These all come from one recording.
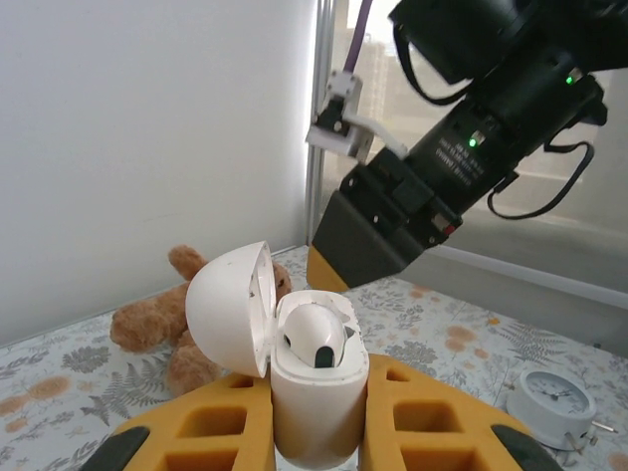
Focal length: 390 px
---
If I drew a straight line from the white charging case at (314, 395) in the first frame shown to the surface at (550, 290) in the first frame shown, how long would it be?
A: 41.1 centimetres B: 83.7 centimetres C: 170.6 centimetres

B

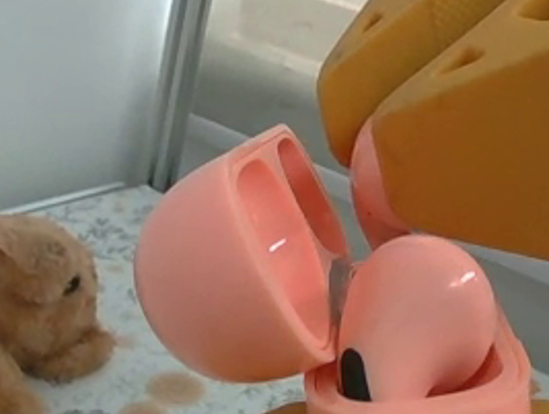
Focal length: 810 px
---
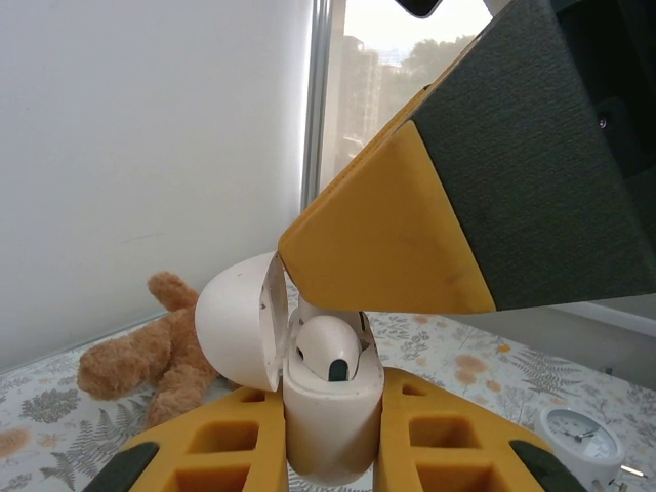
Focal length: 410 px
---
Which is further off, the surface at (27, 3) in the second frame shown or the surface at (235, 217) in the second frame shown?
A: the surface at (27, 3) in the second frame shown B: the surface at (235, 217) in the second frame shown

A

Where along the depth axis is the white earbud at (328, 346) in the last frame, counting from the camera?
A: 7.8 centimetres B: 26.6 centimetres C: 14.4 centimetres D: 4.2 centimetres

A

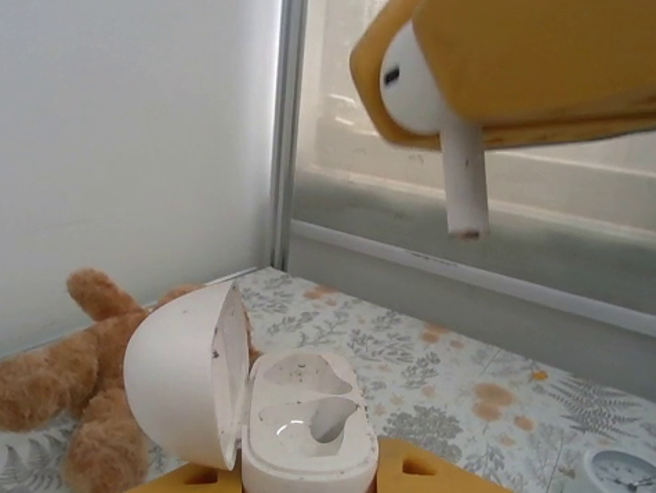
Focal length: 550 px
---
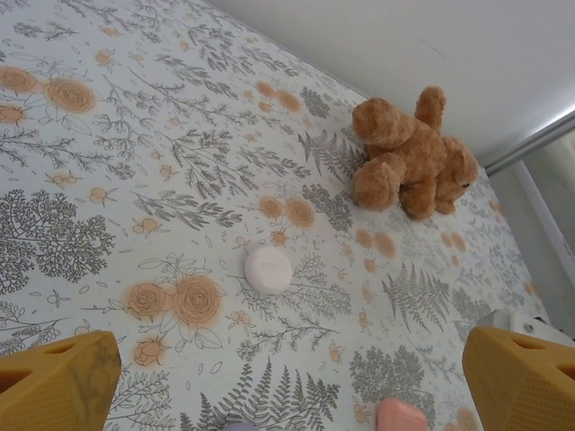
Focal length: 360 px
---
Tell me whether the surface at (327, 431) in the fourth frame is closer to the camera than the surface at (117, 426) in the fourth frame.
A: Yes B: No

A

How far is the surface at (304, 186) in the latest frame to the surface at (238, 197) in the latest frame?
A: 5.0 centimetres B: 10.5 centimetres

B

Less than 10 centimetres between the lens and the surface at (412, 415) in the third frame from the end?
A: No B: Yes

B

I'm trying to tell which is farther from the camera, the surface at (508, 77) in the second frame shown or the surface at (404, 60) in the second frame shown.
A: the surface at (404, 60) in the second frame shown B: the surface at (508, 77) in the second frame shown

A

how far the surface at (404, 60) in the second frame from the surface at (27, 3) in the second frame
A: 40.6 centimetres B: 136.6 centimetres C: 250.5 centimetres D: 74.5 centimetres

D

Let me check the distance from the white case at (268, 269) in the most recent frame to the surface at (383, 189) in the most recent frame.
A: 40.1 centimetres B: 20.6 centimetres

B

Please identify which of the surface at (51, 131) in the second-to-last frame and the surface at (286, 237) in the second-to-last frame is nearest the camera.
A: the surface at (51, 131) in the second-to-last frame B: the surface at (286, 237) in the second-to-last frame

A

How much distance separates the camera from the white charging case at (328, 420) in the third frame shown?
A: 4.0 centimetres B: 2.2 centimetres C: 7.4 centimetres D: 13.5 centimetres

C

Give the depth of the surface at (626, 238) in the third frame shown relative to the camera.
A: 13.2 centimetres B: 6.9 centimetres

B

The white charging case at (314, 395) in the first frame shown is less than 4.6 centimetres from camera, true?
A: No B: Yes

A

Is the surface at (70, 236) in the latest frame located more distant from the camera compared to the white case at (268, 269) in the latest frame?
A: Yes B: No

B

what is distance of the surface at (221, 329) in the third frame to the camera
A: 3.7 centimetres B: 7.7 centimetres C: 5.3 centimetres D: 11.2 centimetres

B

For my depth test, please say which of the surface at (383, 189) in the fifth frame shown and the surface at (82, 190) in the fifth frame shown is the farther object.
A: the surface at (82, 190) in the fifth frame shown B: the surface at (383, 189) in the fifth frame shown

B

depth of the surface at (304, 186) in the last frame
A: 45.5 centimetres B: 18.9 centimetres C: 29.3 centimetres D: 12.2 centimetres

A

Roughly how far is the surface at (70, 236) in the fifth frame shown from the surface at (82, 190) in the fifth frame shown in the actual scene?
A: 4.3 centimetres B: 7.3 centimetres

A

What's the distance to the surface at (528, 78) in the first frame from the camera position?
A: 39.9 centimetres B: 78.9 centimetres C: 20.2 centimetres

C

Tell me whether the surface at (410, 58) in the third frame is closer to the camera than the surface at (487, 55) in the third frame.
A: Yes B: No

B

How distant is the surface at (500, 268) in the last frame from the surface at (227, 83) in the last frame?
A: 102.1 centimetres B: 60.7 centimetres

B

